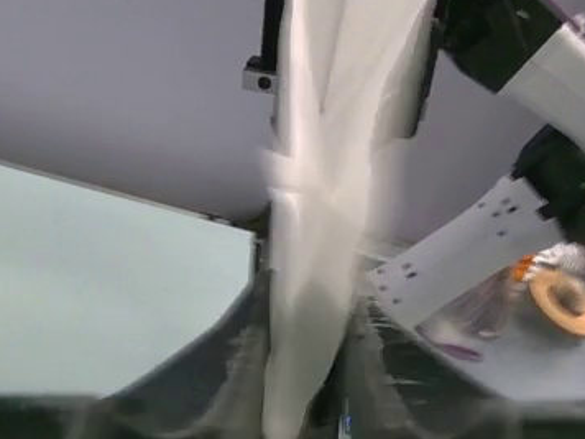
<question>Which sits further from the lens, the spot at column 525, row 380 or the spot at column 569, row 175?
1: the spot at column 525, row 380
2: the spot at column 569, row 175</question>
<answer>1</answer>
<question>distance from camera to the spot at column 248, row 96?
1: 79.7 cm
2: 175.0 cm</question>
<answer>1</answer>
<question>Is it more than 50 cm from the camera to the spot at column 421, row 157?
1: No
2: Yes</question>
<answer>2</answer>
